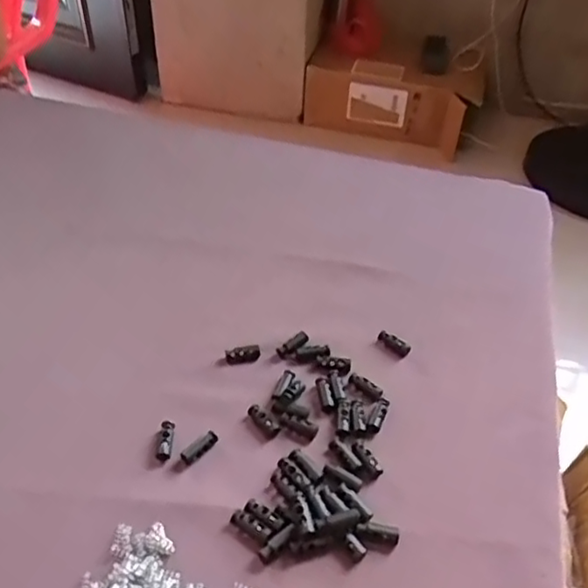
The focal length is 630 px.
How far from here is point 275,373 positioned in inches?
17.18

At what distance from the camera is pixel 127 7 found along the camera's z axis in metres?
1.881

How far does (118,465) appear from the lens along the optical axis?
381mm

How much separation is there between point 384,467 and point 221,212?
0.277m

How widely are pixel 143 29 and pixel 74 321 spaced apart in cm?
168.3

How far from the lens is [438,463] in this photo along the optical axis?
1.252ft

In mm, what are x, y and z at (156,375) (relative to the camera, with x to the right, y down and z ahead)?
(-97, 58, 441)

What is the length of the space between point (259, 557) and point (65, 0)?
84.14 inches

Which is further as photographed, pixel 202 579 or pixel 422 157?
pixel 422 157

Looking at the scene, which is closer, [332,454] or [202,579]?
[202,579]

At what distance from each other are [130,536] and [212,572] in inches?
1.94

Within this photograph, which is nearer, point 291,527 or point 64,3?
point 291,527

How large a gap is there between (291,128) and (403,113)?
36.9 centimetres

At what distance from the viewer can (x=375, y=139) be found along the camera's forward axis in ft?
6.638

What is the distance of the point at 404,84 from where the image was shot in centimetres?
184.7

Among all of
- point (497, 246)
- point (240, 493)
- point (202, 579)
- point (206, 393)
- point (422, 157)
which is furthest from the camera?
point (422, 157)

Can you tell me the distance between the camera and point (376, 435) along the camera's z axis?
1.297ft

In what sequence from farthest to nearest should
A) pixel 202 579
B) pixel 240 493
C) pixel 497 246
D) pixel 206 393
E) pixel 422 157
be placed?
pixel 422 157 > pixel 497 246 > pixel 206 393 > pixel 240 493 > pixel 202 579

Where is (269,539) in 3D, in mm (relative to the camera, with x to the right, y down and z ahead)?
(-13, 134, 341)

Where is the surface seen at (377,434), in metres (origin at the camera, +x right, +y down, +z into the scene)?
(0.053, 0.089, 0.396)

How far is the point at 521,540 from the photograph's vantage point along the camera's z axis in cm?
35.1

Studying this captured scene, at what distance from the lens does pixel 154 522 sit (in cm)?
34.8
